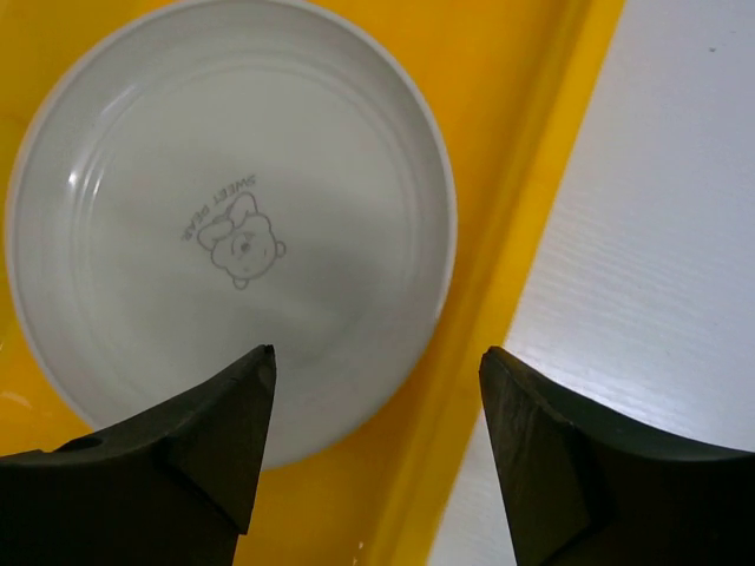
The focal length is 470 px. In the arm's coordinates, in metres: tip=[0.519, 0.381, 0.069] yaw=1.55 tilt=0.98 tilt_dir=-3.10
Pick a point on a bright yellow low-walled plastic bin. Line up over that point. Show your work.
Bright yellow low-walled plastic bin: pixel (507, 236)
Spot straight below the gripper: (386, 353)
Error right in the picture ≈ 0.046 m
Error up in the picture ≈ 0.043 m
Picture right, in the arm's axes = (cos(yaw), sin(yaw)) = (cos(1.55), sin(1.55)) = (0.021, 1.000)
Picture up, in the arm's axes = (-sin(yaw), cos(yaw)) = (-1.000, 0.021)
Move = error right × picture right + error up × picture up = 0.046 × (0.021, 1.000) + 0.043 × (-1.000, 0.021) = (-0.042, 0.047) m
Target = tip + move = (0.519, 0.381) + (-0.042, 0.047) = (0.477, 0.428) m
Distance to move = √((-0.042)² + 0.047²) = 0.063 m
Lined up already (within 0.02 m)? 0.063 ≥ 0.02, so no
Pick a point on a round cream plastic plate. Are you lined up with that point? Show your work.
Round cream plastic plate: pixel (236, 212)
Spot straight below the gripper: (386, 353)
Error right in the picture ≈ -0.074 m
Error up in the picture ≈ 0.066 m
Picture right, in the arm's axes = (cos(yaw), sin(yaw)) = (cos(1.55), sin(1.55)) = (0.021, 1.000)
Picture up, in the arm's axes = (-sin(yaw), cos(yaw)) = (-1.000, 0.021)
Move = error right × picture right + error up × picture up = -0.074 × (0.021, 1.000) + 0.066 × (-1.000, 0.021) = (-0.068, -0.073) m
Target = tip + move = (0.519, 0.381) + (-0.068, -0.073) = (0.451, 0.308) m
Distance to move = √((-0.068)² + (-0.073)²) = 0.100 m
Lined up (within 0.02 m)? 0.100 ≥ 0.02, so no
